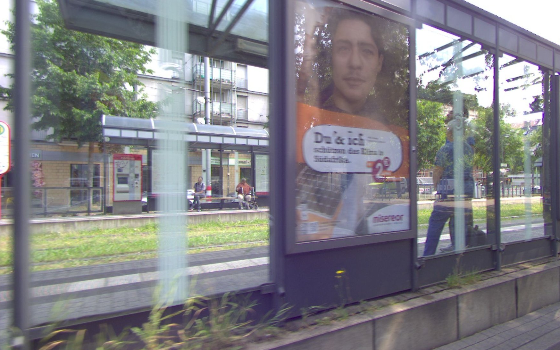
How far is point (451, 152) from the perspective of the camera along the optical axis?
3.21 metres

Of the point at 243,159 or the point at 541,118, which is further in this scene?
the point at 243,159

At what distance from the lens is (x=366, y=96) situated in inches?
99.9

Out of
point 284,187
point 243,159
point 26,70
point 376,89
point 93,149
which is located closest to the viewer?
point 26,70

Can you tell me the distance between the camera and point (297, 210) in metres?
2.23

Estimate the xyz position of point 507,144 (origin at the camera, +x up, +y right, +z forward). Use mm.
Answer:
(3673, 28859, 38929)

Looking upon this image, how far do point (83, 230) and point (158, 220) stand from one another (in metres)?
1.95

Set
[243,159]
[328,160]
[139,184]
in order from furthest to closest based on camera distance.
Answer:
[243,159]
[139,184]
[328,160]

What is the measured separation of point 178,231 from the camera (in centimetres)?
869

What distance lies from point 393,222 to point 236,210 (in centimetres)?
869

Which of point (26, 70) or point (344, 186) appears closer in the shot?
point (26, 70)

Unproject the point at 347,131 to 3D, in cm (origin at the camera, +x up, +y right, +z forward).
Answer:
(32, 53, 245)

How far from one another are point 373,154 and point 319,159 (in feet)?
1.85

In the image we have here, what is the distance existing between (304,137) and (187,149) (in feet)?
2.77

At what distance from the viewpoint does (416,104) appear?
8.93 ft

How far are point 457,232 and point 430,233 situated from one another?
16.3 inches

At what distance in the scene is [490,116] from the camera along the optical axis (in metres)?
3.42

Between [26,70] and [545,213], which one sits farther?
[545,213]

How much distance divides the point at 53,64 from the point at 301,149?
4.83 ft

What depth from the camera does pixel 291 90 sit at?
219 cm

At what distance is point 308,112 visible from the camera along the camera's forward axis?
2309 millimetres

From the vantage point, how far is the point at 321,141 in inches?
92.6

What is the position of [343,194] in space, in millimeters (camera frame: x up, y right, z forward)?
(-147, 497, 2432)
